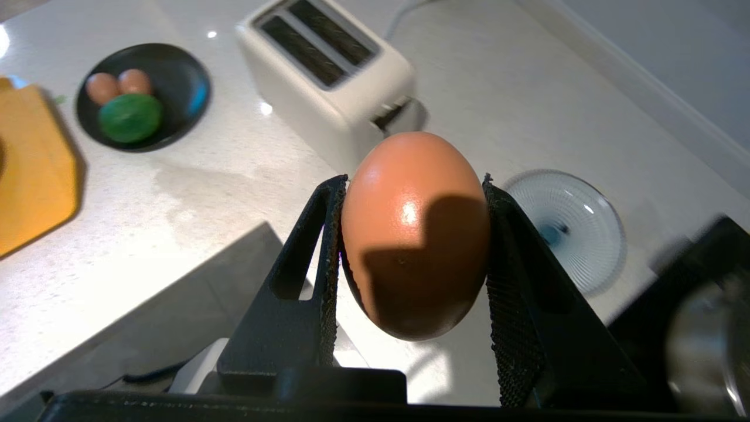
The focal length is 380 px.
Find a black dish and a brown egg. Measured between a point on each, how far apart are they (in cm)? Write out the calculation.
Black dish: at (178, 75), depth ≈ 61.7 cm
Brown egg: at (102, 89), depth ≈ 57.1 cm
Difference in the image plane ≈ 9.9 cm
Depth difference = 61.7 - 57.1 = 4.6 cm
Total distance = √(difference in the image plane² + depth difference²) = √(9.9² + 4.6²) = 10.9 cm
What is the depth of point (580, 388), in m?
0.063
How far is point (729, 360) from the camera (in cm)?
35.7
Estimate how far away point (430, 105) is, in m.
0.608
